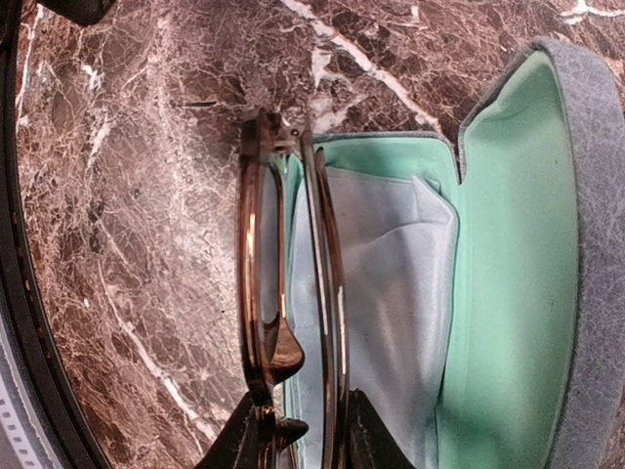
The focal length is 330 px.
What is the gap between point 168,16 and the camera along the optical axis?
0.503 ft

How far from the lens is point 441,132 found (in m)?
0.127

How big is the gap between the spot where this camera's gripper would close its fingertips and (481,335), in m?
0.061

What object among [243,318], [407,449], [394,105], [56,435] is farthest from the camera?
[56,435]

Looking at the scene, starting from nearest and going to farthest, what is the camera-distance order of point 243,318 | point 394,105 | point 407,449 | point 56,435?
point 243,318 < point 407,449 < point 394,105 < point 56,435

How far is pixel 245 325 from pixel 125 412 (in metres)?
0.138

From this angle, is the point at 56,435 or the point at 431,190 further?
the point at 56,435

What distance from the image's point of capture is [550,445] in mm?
42

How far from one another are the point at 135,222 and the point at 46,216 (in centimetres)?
7.5

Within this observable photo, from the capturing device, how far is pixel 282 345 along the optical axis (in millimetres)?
88

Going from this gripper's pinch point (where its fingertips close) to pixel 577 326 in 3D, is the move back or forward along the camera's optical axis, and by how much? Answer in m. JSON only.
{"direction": "back", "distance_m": 0.053}

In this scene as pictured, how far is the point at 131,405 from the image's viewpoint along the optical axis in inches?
5.77

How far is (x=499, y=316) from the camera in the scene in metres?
0.090

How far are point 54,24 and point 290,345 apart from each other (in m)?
0.285

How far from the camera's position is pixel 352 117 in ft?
0.439

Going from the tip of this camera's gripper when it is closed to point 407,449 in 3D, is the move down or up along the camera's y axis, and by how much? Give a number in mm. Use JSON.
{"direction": "down", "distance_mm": 33}

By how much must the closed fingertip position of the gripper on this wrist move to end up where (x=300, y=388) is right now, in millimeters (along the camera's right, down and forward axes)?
(-2, 5, 22)

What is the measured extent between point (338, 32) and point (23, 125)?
218mm

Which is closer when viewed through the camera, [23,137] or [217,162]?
[217,162]

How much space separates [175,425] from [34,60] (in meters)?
0.273

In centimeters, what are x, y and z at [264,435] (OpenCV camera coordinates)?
(-1.1, 5.4, 7.9)

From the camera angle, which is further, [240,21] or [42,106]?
[42,106]

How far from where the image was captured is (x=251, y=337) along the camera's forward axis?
7.1 cm

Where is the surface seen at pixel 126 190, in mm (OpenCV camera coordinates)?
(-89, -23, 151)

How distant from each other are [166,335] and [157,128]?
100 mm

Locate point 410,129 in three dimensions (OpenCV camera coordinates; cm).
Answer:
(4.4, -4.4, 12.9)

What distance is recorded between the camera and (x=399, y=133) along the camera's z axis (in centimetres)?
13.0
